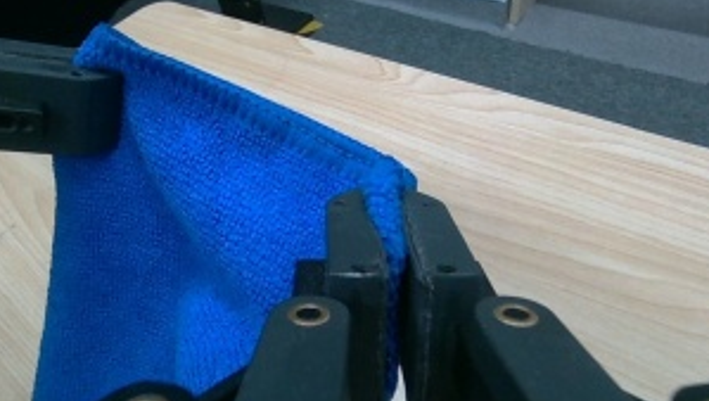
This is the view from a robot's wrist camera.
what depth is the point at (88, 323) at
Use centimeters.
13.0 cm
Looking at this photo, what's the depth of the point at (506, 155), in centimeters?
32.6 cm
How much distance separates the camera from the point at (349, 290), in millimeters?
73 mm
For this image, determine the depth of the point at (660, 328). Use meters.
0.244 m
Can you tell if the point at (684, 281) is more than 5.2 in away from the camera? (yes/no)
yes
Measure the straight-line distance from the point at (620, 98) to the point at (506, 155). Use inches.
40.7 in
